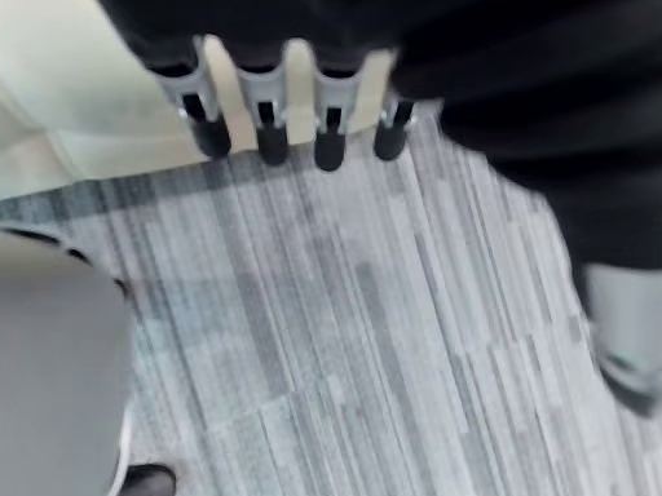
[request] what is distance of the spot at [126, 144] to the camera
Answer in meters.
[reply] It's about 0.341m away.
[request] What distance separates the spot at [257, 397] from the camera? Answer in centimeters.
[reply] I'd estimate 61.5cm.
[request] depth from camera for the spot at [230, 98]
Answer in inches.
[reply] Its depth is about 12.4in.
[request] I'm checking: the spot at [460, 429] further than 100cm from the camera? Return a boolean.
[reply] false
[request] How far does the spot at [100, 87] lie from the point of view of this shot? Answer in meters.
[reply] 0.257m.
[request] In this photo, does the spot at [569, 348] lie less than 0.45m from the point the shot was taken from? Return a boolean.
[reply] false
